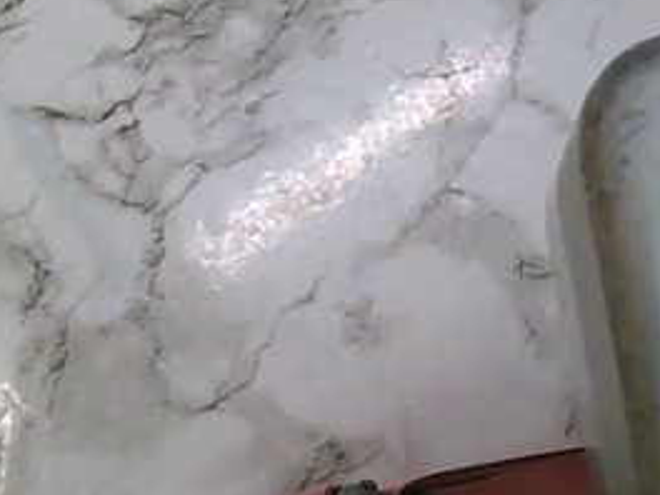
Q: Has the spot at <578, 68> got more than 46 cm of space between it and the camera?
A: no
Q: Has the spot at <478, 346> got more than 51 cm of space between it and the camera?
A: no
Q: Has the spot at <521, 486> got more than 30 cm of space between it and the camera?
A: no
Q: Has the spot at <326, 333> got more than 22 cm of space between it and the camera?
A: yes
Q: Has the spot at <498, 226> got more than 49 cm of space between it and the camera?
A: no
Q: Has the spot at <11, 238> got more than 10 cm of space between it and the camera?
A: yes
